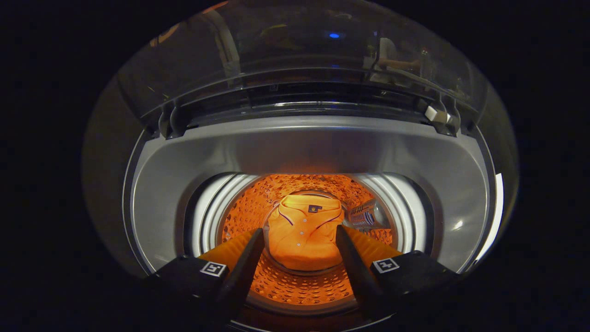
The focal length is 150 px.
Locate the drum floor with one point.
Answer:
(299,286)

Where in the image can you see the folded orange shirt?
[303,235]

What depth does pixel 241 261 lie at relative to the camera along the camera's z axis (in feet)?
0.26

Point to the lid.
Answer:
(295, 51)
